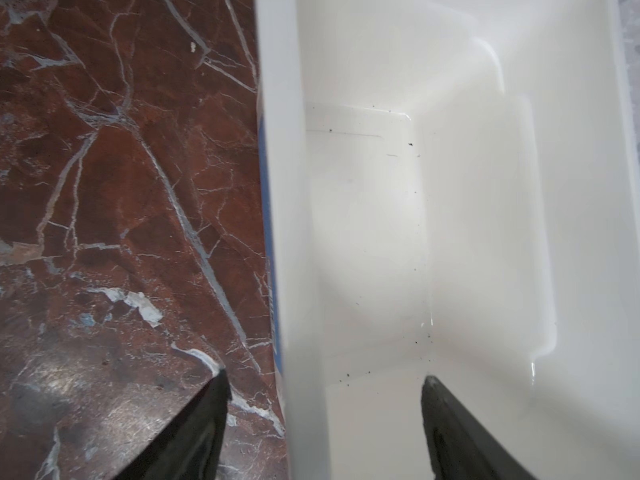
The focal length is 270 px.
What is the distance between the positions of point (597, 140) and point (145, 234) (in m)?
0.34

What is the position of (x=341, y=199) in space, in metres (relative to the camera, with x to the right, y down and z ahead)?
(0.022, -0.039, 0.282)

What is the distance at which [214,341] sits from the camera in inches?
9.20

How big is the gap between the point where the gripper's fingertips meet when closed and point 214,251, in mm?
177

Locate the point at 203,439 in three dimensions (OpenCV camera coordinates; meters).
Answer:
(-0.034, 0.054, 0.078)

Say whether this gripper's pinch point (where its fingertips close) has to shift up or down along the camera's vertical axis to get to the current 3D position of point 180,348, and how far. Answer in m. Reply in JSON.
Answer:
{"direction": "down", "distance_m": 0.033}

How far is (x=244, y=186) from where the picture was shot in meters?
0.25

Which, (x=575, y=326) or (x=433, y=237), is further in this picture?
(x=433, y=237)

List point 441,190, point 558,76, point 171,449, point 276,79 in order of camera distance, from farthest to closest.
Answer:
point 441,190
point 558,76
point 276,79
point 171,449

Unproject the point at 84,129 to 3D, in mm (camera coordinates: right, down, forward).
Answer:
(-183, -80, 211)

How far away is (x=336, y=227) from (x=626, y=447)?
0.833 ft

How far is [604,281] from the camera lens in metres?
0.19

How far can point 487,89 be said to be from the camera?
0.23 meters

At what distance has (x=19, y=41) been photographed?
0.20 meters

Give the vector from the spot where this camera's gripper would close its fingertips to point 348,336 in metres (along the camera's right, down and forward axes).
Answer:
(0.029, 0.042, 0.183)

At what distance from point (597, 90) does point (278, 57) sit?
8.78 inches

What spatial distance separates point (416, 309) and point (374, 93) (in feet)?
0.74

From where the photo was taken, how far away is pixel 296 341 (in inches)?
3.36

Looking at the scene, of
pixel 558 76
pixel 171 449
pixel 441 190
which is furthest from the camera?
pixel 441 190

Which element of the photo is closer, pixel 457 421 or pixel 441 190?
pixel 457 421

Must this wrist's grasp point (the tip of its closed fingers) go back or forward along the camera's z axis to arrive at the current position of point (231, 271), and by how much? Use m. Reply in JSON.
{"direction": "forward", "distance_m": 0.148}

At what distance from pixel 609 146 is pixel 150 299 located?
352 millimetres

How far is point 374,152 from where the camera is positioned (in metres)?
0.30

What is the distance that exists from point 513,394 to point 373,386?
12.4 cm

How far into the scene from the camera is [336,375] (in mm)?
271

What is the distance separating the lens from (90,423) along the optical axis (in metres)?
0.20
